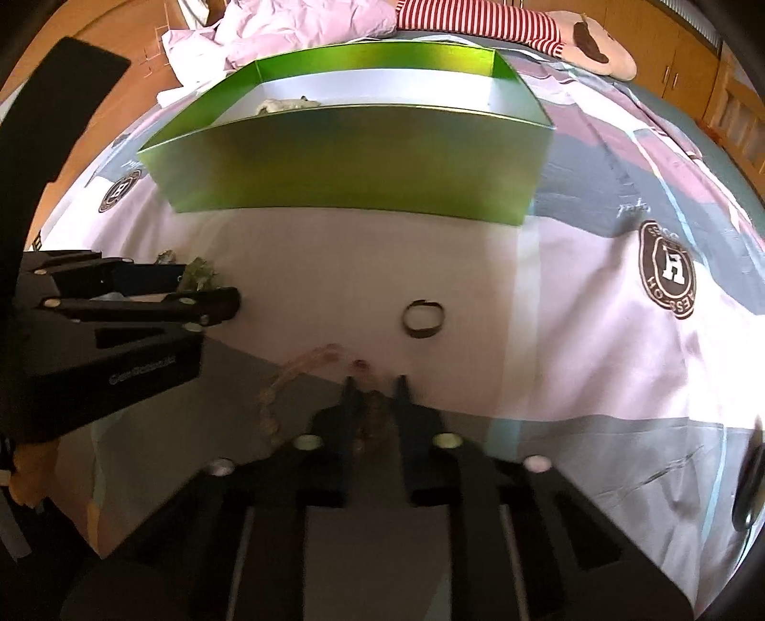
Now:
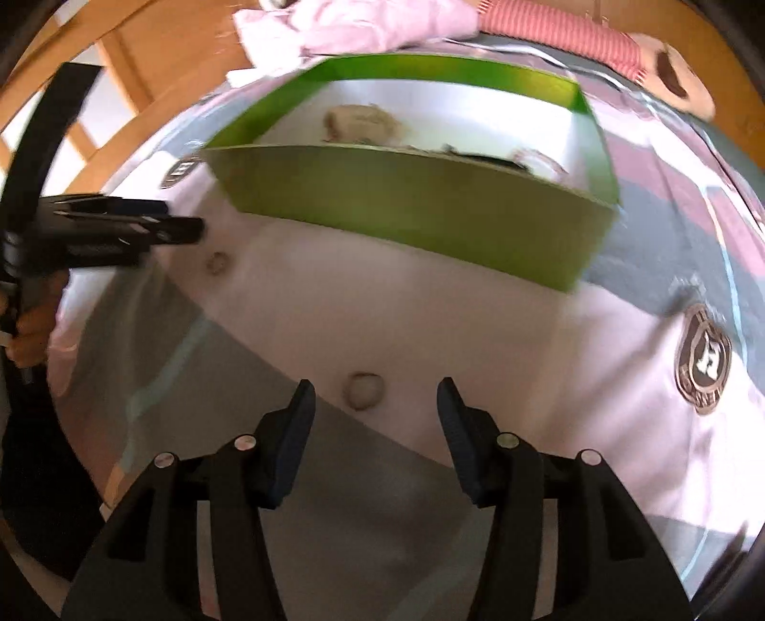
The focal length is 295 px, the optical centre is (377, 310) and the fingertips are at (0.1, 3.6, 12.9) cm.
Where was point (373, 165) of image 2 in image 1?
[315, 125]
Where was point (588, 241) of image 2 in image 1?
[531, 171]
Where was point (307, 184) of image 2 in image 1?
[250, 163]
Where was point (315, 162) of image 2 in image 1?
[258, 136]
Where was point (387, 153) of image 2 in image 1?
[327, 110]
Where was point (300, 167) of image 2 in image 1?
[243, 145]
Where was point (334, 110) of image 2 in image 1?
[268, 105]
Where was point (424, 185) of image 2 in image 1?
[366, 136]
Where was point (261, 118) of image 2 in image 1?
[196, 118]
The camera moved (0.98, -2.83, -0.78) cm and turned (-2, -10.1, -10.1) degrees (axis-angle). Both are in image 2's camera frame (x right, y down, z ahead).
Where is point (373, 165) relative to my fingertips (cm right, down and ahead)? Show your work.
Same point in image 1: (315, 125)
Lens distortion: too large to triangulate
Depth by eye ≈ 13.3 cm
Right of the camera ≈ -0.2 cm
Down from the camera ≈ -7.2 cm
Offset = (right, down, depth) - fingertips = (-0.2, -7.2, 13.3) - (0.1, 3.6, 12.9) = (-0.3, -10.8, 0.4) cm
Is that point where the fingertips would close? no
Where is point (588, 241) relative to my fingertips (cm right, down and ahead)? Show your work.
Same point in image 1: (531, 171)
Lens distortion: too large to triangulate
Depth by eye ≈ 11.2 cm
Right of the camera ≈ 10.1 cm
Down from the camera ≈ -3.3 cm
Offset = (right, down, depth) - fingertips = (10.1, -3.3, 11.2) - (0.1, 3.6, 12.9) = (10.0, -6.9, -1.7) cm
Is that point where the fingertips would close? no
